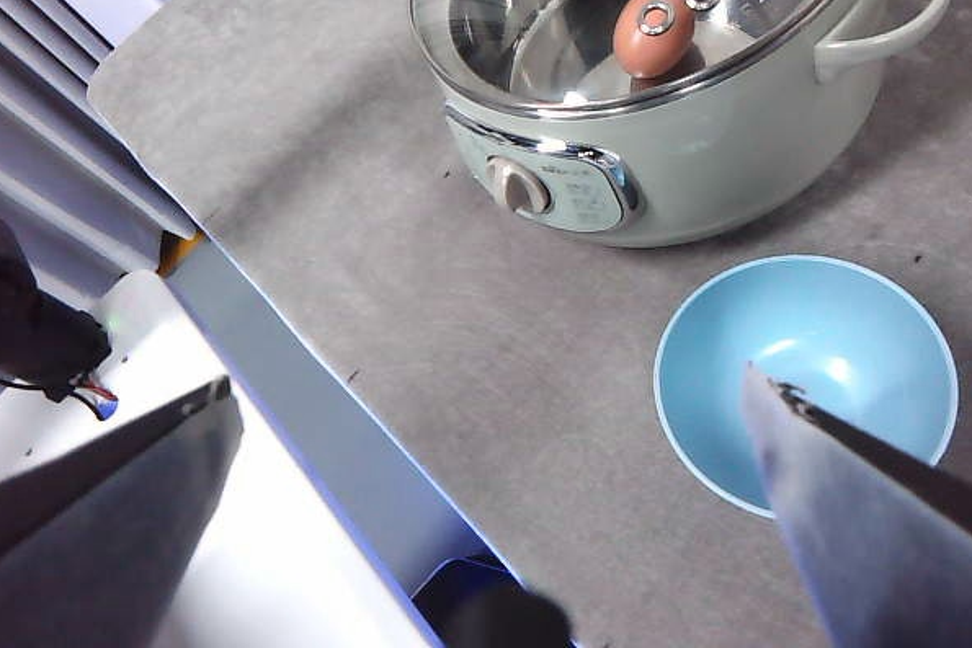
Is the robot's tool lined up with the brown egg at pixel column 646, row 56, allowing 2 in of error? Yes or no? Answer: No
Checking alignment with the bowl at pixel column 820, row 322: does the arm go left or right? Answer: My answer: right.
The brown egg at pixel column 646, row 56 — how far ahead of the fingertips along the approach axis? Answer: Close to 305 mm.
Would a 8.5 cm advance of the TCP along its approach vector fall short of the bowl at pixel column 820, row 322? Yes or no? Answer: Yes
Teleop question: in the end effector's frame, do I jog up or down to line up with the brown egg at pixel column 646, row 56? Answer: Shift up.
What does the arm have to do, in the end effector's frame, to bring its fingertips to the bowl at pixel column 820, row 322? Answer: You'd move 156 mm to the right, 87 mm down and 204 mm forward.
